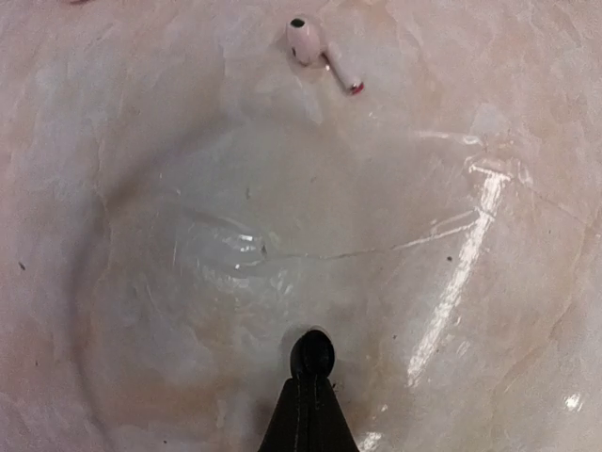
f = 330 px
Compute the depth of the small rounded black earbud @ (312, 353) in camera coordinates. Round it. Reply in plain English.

Estimated at 10 cm.

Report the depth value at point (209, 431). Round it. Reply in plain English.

Roughly 10 cm from the viewpoint.

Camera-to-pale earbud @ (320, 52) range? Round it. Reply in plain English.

Estimated at 10 cm.

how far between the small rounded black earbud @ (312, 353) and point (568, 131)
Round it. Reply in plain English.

About 13 cm, straight-line.

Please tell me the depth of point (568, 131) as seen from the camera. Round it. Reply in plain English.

Estimated at 10 cm.

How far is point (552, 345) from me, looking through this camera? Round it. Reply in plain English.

I'd say 10 cm.

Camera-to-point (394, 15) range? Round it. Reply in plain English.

Point (394, 15) sits about 11 cm away.

